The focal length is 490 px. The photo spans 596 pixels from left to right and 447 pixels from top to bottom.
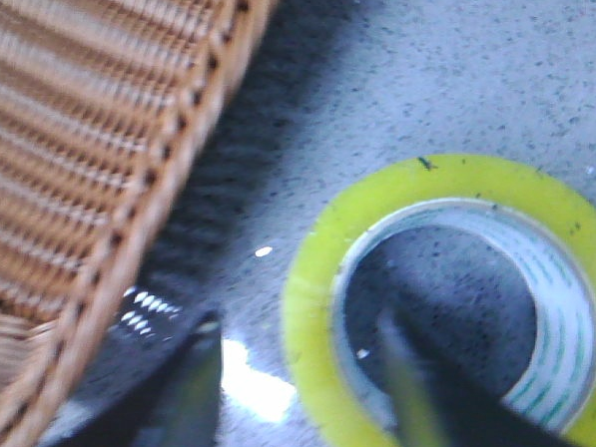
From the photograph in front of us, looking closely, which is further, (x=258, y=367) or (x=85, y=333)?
(x=258, y=367)

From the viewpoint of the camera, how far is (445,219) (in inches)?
7.35

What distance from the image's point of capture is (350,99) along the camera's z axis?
0.223 meters

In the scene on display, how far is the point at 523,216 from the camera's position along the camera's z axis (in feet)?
0.524

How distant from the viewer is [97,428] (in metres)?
0.071

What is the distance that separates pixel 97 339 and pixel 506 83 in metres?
0.194

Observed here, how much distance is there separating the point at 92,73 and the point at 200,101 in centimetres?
9.9

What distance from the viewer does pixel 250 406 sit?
0.694 ft

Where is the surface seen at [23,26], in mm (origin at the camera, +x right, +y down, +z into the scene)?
(-133, -96, 237)

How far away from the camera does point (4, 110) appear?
0.232 meters

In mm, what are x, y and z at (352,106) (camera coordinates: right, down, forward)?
(25, -54, 223)

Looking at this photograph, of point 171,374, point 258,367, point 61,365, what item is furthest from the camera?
point 258,367

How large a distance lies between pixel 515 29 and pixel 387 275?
124 mm

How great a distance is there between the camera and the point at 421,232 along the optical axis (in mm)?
212

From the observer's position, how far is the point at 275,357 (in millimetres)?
213

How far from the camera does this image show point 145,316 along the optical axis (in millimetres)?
221

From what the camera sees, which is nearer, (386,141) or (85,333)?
(85,333)

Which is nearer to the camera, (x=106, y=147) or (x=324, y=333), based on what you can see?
(x=324, y=333)

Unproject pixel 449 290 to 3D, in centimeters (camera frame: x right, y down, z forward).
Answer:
(6.4, 2.8, 20.7)

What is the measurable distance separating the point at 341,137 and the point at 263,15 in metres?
0.073

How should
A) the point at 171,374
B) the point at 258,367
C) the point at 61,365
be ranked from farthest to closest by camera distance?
1. the point at 258,367
2. the point at 61,365
3. the point at 171,374

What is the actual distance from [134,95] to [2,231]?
8.6 cm

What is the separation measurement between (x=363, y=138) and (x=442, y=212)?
61 mm
